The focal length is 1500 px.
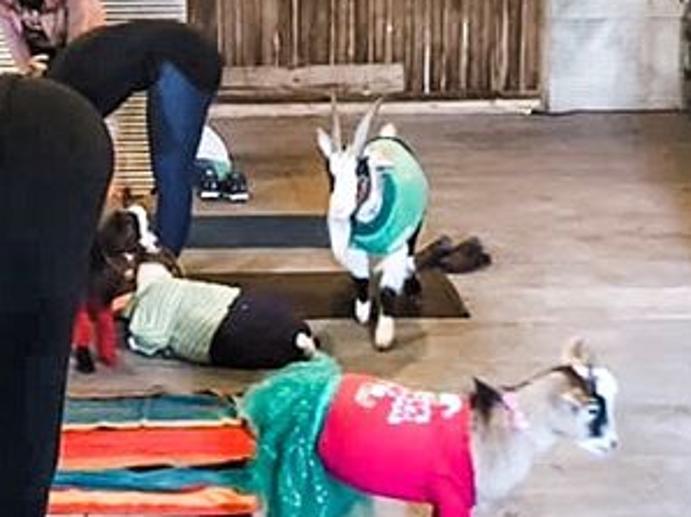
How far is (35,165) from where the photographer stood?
2.41 m

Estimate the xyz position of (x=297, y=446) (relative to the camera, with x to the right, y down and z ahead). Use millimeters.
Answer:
(-92, 361, 2927)

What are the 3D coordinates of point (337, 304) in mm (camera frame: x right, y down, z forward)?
(-28, 158, 5158)

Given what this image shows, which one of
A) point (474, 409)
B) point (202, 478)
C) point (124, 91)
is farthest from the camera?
point (124, 91)

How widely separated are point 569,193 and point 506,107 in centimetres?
285

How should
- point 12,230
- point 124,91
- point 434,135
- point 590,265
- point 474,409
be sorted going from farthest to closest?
point 434,135
point 590,265
point 124,91
point 474,409
point 12,230

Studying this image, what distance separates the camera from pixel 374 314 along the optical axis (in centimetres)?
489

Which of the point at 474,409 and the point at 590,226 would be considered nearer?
the point at 474,409

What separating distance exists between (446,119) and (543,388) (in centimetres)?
675

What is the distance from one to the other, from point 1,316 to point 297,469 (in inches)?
29.8

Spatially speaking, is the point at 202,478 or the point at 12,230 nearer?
the point at 12,230

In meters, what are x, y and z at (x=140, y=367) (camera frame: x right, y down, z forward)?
(-0.61, 0.32, 4.51)

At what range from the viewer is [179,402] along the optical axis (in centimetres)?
417

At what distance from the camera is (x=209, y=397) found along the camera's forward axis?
4.21 metres

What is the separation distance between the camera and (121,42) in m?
4.31

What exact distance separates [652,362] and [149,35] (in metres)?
1.78

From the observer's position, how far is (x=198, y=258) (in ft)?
19.0

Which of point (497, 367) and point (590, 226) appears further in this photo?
point (590, 226)

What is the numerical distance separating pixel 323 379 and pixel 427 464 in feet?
0.90

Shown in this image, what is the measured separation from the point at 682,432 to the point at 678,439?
55 millimetres

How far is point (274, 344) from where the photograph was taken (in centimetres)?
440

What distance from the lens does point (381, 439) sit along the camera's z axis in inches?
113

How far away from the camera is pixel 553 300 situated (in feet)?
17.1
